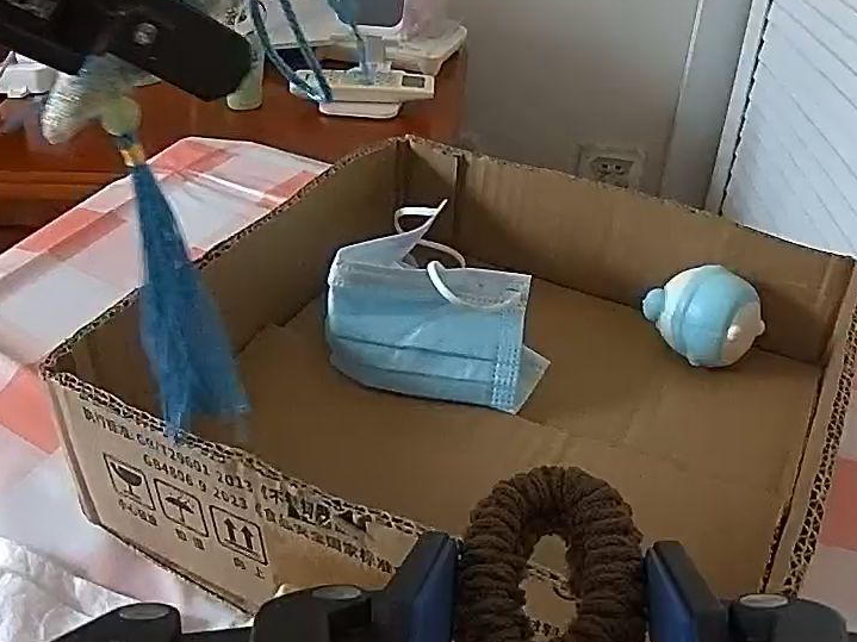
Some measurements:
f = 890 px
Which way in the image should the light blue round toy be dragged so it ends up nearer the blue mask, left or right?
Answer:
left
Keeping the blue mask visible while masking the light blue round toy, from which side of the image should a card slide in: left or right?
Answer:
right
